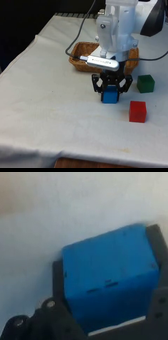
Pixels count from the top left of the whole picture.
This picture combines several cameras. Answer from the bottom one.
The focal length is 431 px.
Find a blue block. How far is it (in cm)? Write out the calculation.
Pixel: (110, 276)
Endpoints: (63, 294), (157, 263)
Size in the image = √((157 - 63)² + (294 - 263)²) = 99 px
Real size ≈ 4.9 cm
Depth = focal length × real size / size in the image = 431 × 4.9 / 99 = 21.3 cm
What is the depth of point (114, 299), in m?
0.223
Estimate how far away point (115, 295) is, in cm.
22.1
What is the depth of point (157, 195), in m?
0.242
